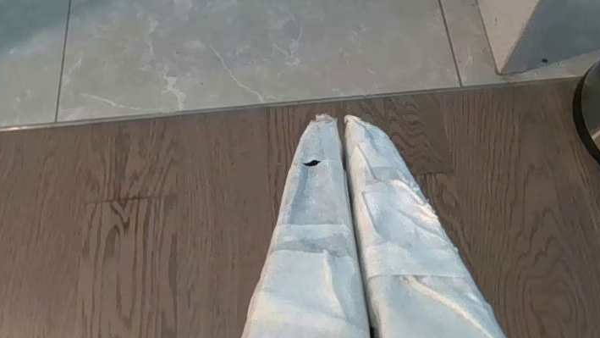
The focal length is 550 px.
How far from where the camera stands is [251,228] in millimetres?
739

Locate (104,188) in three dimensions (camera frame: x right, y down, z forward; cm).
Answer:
(-27.3, 2.7, 76.3)

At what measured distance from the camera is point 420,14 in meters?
0.886

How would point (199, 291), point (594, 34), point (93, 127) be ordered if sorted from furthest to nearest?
1. point (594, 34)
2. point (93, 127)
3. point (199, 291)

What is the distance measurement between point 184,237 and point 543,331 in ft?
1.540

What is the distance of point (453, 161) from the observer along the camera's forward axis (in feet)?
2.551

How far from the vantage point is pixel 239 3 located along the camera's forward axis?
89.8cm

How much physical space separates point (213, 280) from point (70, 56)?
0.431 meters

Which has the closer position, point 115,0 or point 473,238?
point 473,238

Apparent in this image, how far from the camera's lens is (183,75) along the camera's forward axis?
33.10 inches

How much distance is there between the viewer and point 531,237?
28.80 inches

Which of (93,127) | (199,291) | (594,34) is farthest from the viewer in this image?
(594,34)

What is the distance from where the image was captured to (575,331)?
0.683m

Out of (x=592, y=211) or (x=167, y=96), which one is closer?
(x=592, y=211)

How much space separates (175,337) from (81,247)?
0.582 feet

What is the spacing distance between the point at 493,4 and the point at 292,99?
33.4cm

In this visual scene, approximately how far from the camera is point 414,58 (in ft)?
2.792

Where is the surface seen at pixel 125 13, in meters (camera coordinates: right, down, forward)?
(-0.285, -0.252, 0.891)

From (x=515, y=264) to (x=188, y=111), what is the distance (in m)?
0.499

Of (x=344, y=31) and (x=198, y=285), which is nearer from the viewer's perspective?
(x=198, y=285)

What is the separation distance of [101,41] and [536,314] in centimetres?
74.1

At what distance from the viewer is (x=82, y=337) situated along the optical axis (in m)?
0.682

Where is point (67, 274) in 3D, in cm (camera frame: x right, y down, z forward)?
(-30.4, 13.7, 71.5)
